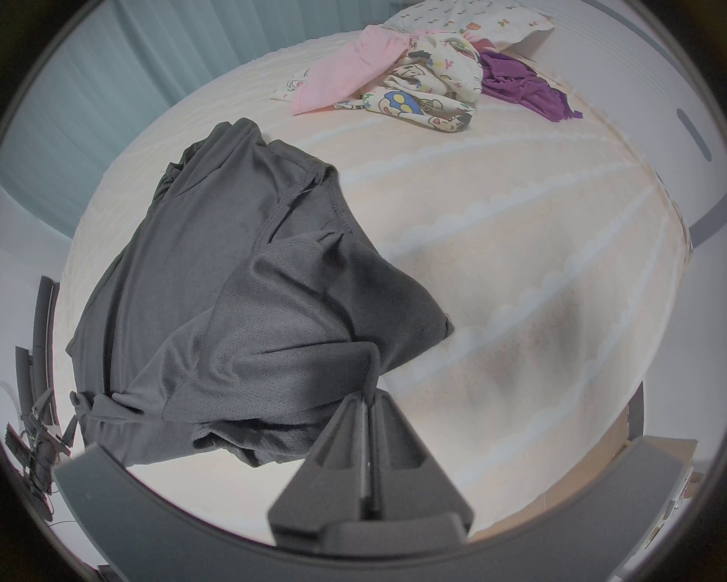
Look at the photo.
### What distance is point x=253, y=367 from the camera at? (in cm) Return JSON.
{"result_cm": 10}

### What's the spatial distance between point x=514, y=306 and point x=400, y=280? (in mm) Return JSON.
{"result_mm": 83}

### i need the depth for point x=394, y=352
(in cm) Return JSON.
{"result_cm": 11}

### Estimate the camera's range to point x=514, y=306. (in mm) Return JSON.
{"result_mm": 112}

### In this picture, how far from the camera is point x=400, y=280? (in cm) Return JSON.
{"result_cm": 11}

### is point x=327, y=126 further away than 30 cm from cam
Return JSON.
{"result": false}

